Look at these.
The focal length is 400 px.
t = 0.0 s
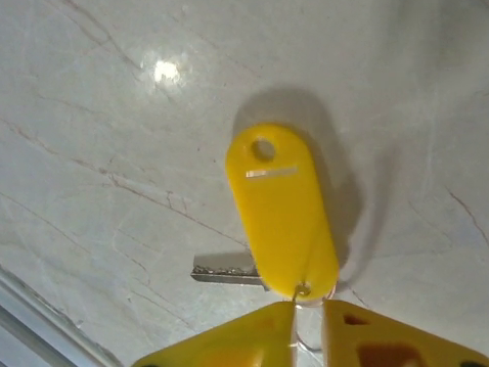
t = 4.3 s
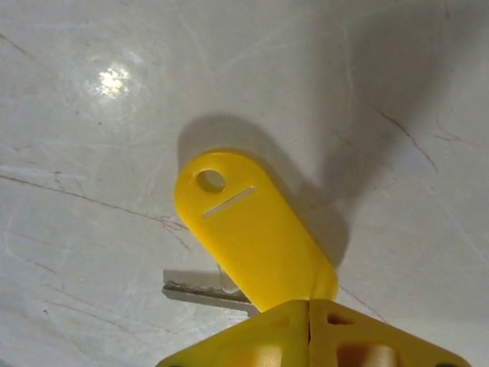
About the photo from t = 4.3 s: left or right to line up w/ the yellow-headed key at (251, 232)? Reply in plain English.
The side of the gripper that the yellow-headed key at (251, 232) is on is the left.

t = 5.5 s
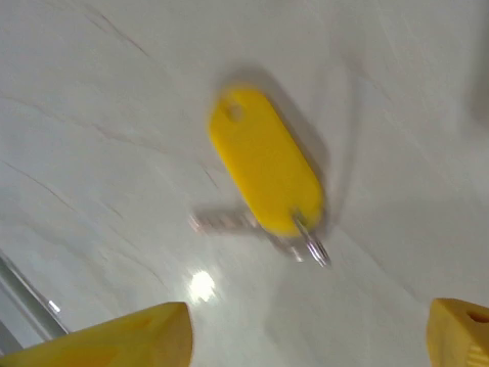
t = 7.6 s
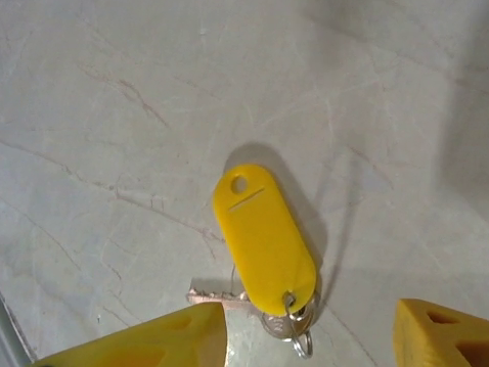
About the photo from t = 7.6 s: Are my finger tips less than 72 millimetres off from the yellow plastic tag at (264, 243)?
Yep

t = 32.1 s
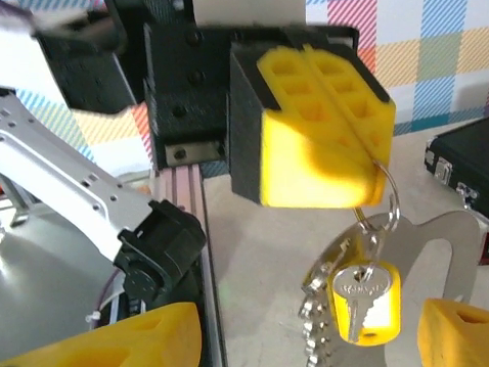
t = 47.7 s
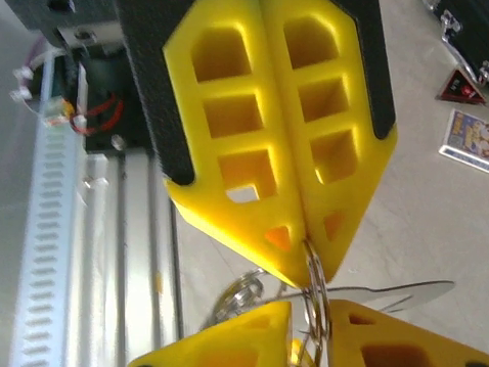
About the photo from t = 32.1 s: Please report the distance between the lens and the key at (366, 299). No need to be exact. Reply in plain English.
The key at (366, 299) sits 110 millimetres from the camera.

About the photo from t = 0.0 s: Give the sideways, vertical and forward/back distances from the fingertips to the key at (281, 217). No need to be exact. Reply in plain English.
The end effector reaches the key at (281, 217) with its fingertips after moving 7 millimetres to the left, 19 millimetres up and 15 millimetres forward.

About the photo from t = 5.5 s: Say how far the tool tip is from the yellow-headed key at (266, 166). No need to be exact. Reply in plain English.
The yellow-headed key at (266, 166) lies roughly 47 millimetres from the fingertips.

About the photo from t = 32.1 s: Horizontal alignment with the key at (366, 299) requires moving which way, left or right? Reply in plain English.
The key at (366, 299) lies to the gripper's right.

